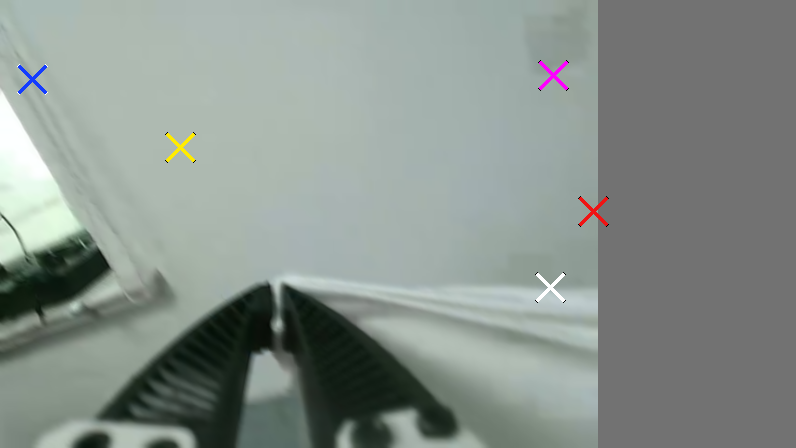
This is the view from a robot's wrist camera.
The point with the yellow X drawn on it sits 586 millimeters from the camera.
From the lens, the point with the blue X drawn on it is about 569 millimeters away.
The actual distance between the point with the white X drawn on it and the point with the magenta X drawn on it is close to 278 millimeters.
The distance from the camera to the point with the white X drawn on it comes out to 576 millimeters.
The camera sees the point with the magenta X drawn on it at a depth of 488 millimeters.
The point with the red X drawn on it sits 526 millimeters from the camera.
